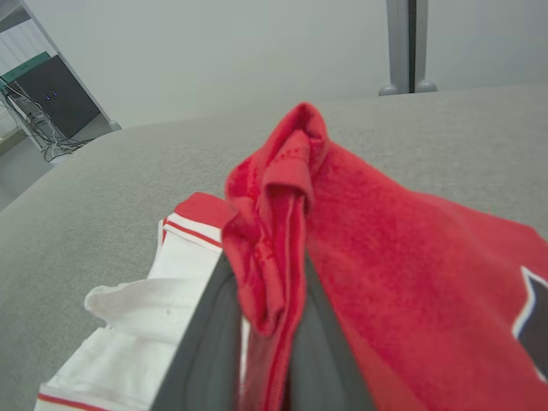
Operator: Judging by depth only, is the point at (7, 263) nearer to the viewer than the point at (123, 137)? Reply YES or NO.
Robot: YES.
Operator: how far away is the point at (200, 57) from the camera in this shot
Spell it out.
Robot: Twenty-eight inches.
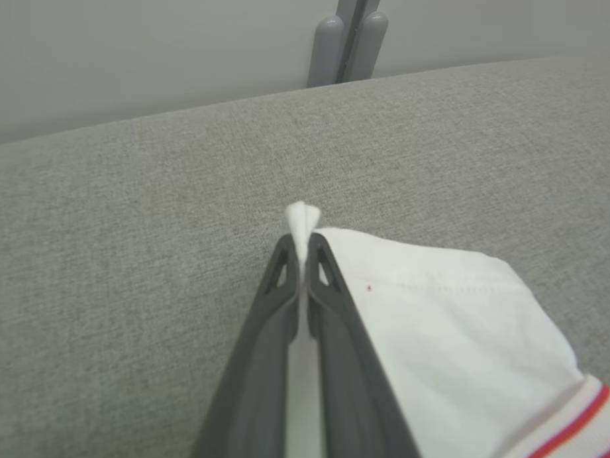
Operator: Judging by depth only, is the point at (515, 421) nearer to the viewer than the point at (143, 110)? Reply YES or NO.
Robot: YES.
Operator: how far away is the point at (252, 157) from the camera in this shot
Spell it out.
Robot: Seven inches.
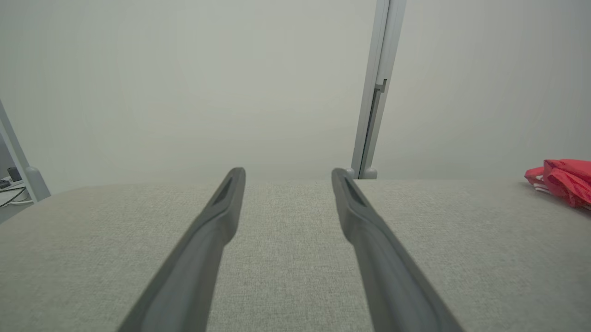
Operator: Judging by depth only, is the point at (106, 56) nearer to the viewer than the point at (435, 234)? Reply YES or NO.
Robot: NO.
Operator: how far away is the point at (390, 94) from the camera in this shot
Spell it out.
Robot: Twenty-four inches.
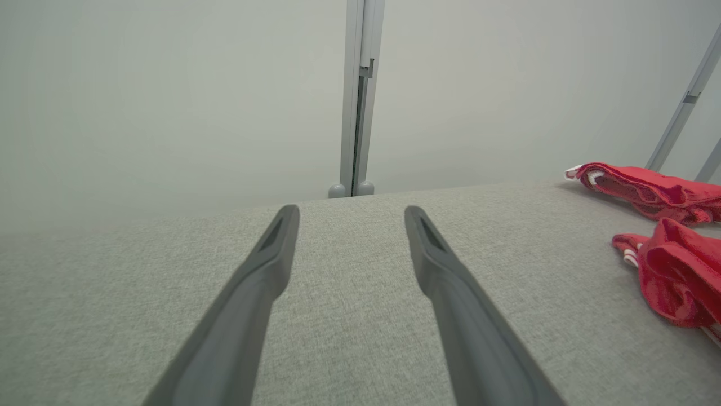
Operator: Judging by depth only, is the point at (534, 94) nearer to the viewer than the point at (151, 360)? Reply YES or NO.
Robot: NO.
Operator: how far away is the point at (93, 245) from the camera in this shot
Spell it out.
Robot: Nine inches.
